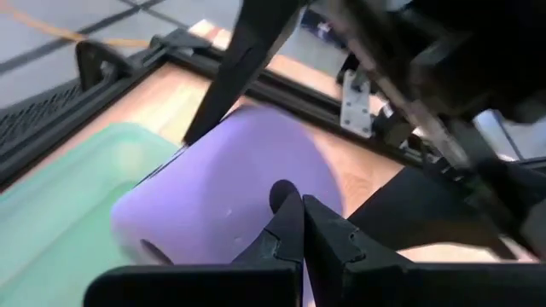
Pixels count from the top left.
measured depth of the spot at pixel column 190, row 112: 35 centimetres.
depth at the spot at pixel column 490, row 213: 10 centimetres.
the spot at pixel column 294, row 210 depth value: 9 centimetres.
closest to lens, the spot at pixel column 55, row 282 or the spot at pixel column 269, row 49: The spot at pixel column 269, row 49.
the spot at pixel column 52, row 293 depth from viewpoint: 19 centimetres.
